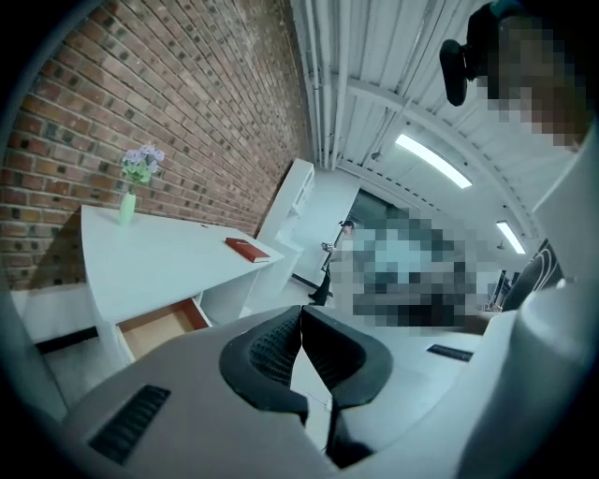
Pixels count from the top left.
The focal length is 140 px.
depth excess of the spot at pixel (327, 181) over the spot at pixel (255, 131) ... 2.11 m.
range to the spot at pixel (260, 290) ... 1.36 m.
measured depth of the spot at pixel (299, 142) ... 1.94 m.
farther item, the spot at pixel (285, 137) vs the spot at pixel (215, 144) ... The spot at pixel (285, 137).
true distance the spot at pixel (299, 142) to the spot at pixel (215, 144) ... 1.53 m.
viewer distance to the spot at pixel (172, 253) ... 0.43 m.
